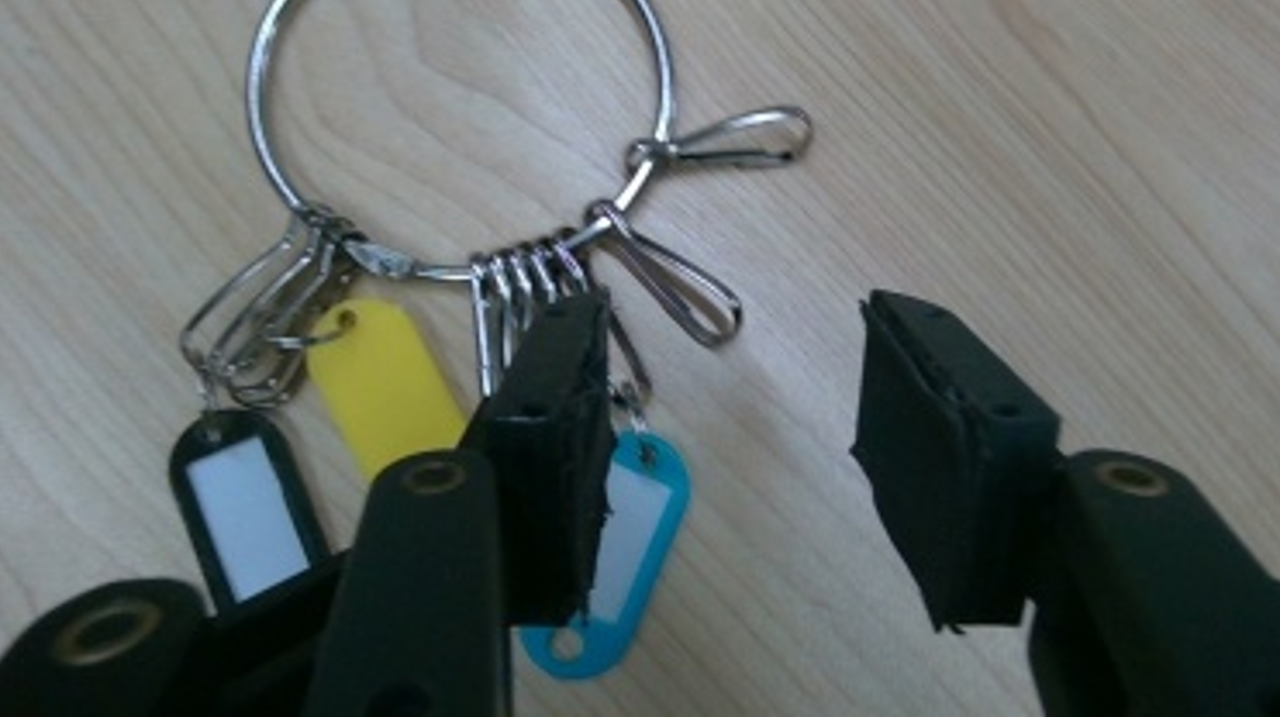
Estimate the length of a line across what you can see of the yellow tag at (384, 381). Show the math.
Real size: about 2.0 cm
Edge pixels: (332, 410), (429, 357)
Apparent size = sqrt((429 - 332)^2 + (410 - 357)^2) = 111 px
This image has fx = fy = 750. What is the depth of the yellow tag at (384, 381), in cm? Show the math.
Distance = focal length * real size / apparent size = 750 * 2.0 / 111 = 13.5 cm
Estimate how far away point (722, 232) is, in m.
0.158
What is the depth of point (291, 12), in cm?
15.9
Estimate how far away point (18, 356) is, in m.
0.143
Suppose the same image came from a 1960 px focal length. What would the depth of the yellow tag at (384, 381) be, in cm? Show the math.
Distance = focal length * real size / apparent size = 1960 * 2.0 / 111 = 35.3 cm
